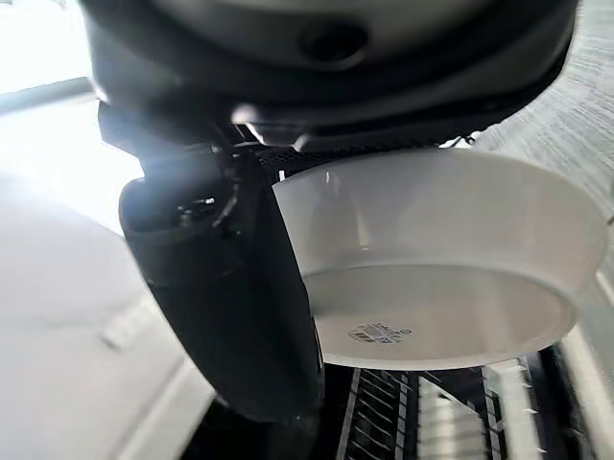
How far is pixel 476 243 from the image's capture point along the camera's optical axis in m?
0.093

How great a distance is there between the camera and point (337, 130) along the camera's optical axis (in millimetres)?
62

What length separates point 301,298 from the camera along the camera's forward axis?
0.077 metres

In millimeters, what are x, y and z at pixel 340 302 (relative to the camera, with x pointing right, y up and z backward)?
(15, -27, -122)

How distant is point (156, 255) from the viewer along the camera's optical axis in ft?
0.172

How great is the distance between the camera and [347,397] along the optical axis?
44.6 cm

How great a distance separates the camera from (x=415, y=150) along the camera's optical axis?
8.4 cm

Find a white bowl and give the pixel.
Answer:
[441, 260]

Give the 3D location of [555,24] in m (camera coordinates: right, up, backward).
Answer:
(0.043, 0.037, -0.048)

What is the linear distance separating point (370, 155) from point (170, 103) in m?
0.057

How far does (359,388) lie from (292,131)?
0.491 metres

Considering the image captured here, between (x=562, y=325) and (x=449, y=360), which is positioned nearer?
(x=562, y=325)

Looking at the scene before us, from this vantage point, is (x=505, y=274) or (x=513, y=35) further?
(x=505, y=274)

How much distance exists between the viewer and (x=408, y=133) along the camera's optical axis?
65 mm

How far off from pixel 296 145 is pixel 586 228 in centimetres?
10.8

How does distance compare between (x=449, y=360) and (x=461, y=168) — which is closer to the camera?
(x=461, y=168)

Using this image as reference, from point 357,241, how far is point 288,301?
3.3cm

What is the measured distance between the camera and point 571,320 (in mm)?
115
